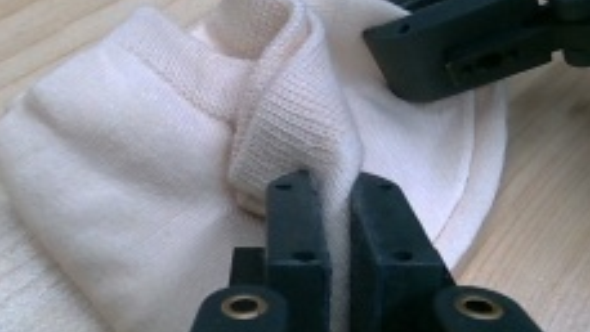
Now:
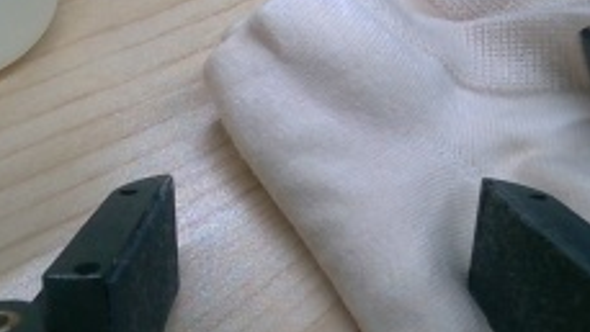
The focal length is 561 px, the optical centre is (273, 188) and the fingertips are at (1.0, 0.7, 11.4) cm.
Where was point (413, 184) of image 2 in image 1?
[201, 248]
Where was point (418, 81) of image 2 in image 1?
[202, 148]
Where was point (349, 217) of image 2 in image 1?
[138, 288]
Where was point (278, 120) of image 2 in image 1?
[62, 195]
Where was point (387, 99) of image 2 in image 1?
[171, 169]
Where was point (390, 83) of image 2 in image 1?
[172, 154]
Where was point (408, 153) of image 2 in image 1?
[195, 219]
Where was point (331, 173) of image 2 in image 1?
[117, 245]
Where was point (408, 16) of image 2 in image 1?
[200, 71]
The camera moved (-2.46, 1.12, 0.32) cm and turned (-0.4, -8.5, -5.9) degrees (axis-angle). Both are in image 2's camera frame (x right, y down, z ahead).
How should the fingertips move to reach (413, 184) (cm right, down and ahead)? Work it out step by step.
In image 1: (201, 248)
Lens distortion: small
With the camera's turn undone = (201, 248) rotated by (0.4, 8.5, 5.9) degrees = (279, 240)
Shift in x = 279 - 413 = -134 px
Pixels from centre = 279 - 273 = 6 px
Depth = (focal length * move right - pixels from centre * move ahead) / shift = (561 * (-2.46) - 6 * 0.32) / (-134) = (-1380.06 - 1.92) / (-134) = -1381.98 / (-134) = 10.3 cm
Right of the camera = (x - centre x) * depth / focal length = (413 - 273) * 10.3 / 561 = 2.6 cm
Down from the camera = (y - centre y) * depth / focal length = (184 - 188) * 10.3 / 561 = -0.1 cm
Offset = (right, down, depth) - fingertips = (2.6, -0.1, 10.3) - (1.0, 0.7, 11.4) = (1.6, -0.8, -1.1) cm
Between the fingers? maybe
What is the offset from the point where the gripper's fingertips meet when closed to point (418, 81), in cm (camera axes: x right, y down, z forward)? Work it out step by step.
In image 1: (202, 148)
Lens distortion: small
With the camera's turn undone = (202, 148) rotated by (0.4, 8.5, 5.9) degrees = (290, 142)
Shift in x = 290 - 418 = -128 px
Pixels from centre = 290 - 273 = 17 px
Depth = (focal length * move right - pixels from centre * move ahead) / shift = (561 * (-2.46) - 17 * 0.32) / (-128) = (-1380.06 - 5.44) / (-128) = -1385.5 / (-128) = 10.8 cm
Right of the camera = (x - centre x) * depth / focal length = (418 - 273) * 10.8 / 561 = 2.8 cm
Down from the camera = (y - centre y) * depth / focal length = (81 - 188) * 10.8 / 561 = -2.1 cm
Offset = (right, down, depth) - fingertips = (2.8, -2.1, 10.8) - (1.0, 0.7, 11.4) = (1.8, -2.8, -0.6) cm
Between the fingers? no
